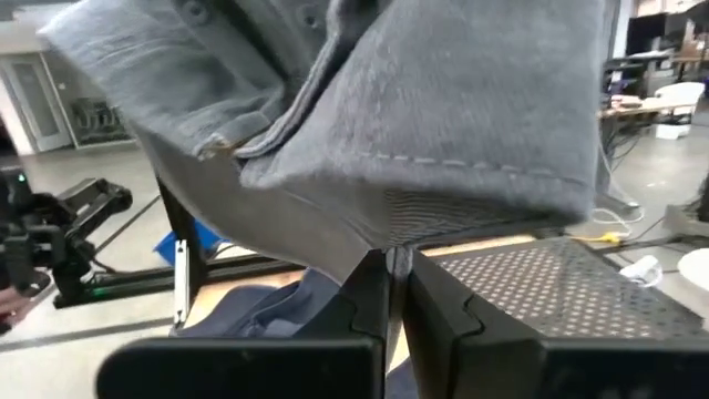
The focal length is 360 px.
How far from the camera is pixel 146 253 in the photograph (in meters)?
2.694

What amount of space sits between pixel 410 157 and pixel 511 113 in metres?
0.024

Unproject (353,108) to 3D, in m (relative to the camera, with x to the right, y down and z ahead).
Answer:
(-0.001, -0.022, 0.085)

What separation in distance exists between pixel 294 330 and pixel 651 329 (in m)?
0.438

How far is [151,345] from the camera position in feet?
0.112

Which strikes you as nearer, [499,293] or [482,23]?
[482,23]

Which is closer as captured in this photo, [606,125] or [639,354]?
[639,354]

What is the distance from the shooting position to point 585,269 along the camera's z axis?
1.457 feet

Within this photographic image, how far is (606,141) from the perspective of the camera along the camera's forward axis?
2.736 m

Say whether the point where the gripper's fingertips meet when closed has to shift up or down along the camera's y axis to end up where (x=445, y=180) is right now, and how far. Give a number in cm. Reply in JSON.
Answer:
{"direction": "up", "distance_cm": 2.3}

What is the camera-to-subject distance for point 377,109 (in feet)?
0.273

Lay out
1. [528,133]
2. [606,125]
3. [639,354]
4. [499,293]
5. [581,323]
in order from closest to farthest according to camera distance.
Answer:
1. [639,354]
2. [528,133]
3. [581,323]
4. [499,293]
5. [606,125]

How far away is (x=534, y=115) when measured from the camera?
0.077 meters

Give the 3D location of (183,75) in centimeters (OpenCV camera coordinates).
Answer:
(-5.9, -4.3, 12.1)

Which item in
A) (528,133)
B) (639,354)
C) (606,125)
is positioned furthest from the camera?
(606,125)

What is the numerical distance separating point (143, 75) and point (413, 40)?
93mm

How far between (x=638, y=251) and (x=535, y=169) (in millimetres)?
2797

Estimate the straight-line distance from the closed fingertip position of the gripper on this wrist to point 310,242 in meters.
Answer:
0.036

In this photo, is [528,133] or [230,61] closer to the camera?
[528,133]

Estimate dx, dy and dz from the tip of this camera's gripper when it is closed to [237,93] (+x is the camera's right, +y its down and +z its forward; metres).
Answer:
(-0.051, -0.055, 0.011)

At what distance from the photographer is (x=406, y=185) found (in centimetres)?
8.2

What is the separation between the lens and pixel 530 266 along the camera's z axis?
460mm

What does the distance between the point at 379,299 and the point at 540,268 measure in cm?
45.3

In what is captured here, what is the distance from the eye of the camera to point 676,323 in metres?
0.347

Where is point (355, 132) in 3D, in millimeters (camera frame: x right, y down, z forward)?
(0, -16, 85)

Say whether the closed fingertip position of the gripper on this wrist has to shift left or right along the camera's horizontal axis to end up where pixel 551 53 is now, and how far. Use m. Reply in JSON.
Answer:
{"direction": "right", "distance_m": 0.033}

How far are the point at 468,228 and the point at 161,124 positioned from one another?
0.104 m
